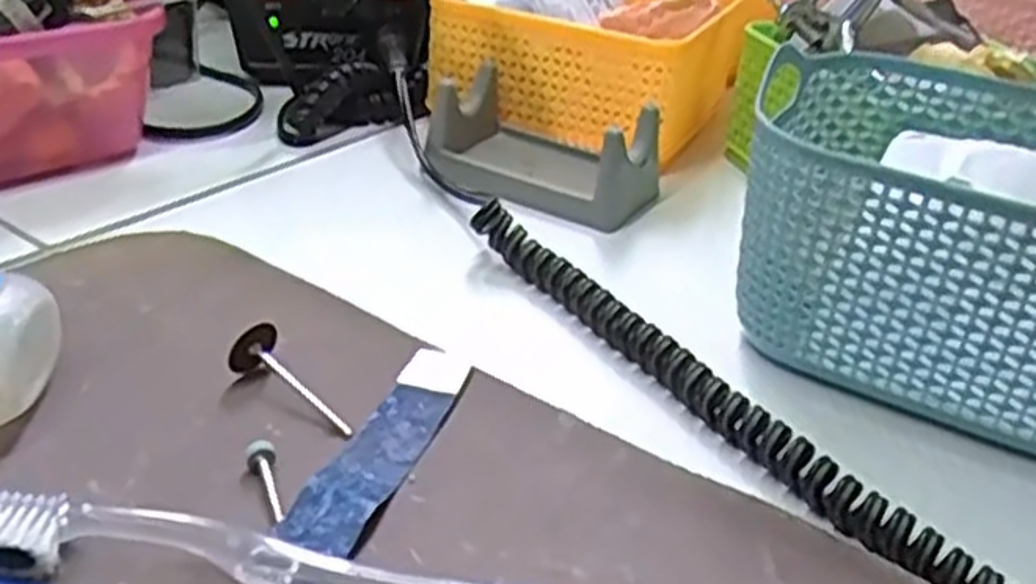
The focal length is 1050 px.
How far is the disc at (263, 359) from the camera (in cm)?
31.0
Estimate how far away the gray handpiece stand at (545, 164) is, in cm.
46.4
